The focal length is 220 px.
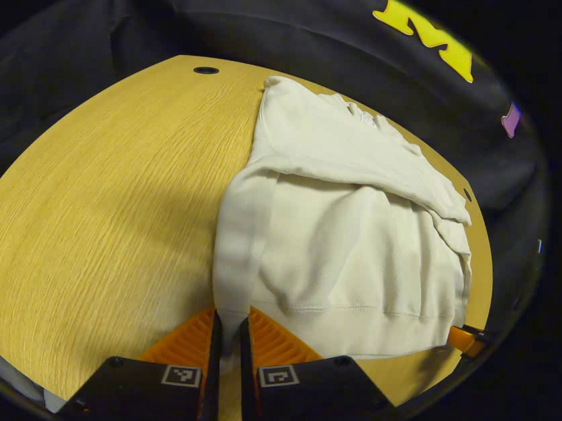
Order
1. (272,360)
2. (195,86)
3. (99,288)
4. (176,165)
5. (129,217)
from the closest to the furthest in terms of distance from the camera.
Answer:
(272,360), (99,288), (129,217), (176,165), (195,86)

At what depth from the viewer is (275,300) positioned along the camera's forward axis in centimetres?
12.9

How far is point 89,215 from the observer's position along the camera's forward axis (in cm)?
12.1

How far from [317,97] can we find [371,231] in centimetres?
28.0

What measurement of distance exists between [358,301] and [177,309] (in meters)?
0.133

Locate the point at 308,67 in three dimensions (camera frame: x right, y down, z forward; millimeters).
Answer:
(97, -418, 437)

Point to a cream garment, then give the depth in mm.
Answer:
[344,245], 158 mm

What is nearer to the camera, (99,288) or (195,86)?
(99,288)

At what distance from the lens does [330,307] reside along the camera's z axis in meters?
0.136

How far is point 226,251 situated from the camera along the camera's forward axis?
5.15 inches

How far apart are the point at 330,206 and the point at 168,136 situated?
0.600ft

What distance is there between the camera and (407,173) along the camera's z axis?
1.005ft

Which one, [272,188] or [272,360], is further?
[272,188]

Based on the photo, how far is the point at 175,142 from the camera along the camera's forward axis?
19.3 cm

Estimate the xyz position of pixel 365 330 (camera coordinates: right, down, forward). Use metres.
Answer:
(0.073, 0.103, 0.135)

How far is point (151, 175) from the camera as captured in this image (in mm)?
162

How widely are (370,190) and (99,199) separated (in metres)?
0.254

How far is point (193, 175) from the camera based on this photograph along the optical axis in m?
0.177

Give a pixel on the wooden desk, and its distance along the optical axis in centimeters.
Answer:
(88, 232), 11.5 centimeters
